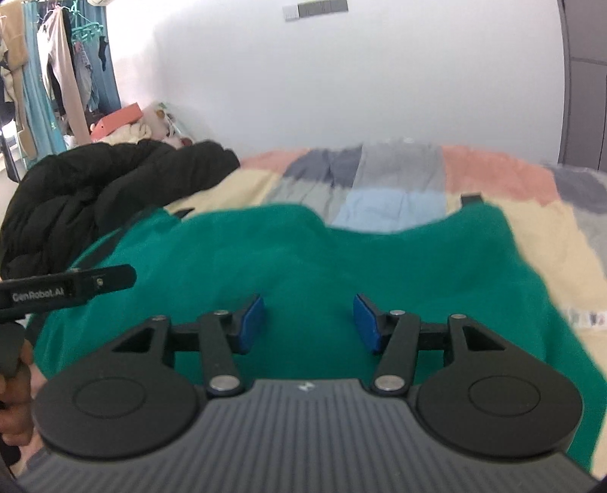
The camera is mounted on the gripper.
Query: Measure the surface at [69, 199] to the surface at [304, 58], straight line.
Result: It comes to 137.1 centimeters.
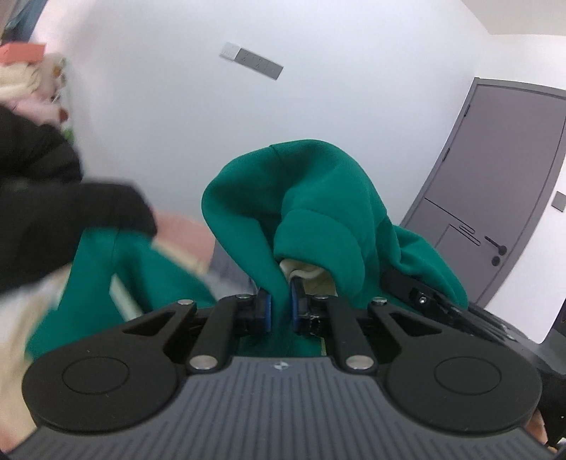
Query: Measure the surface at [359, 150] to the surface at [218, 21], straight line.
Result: It comes to 116.9 centimeters.
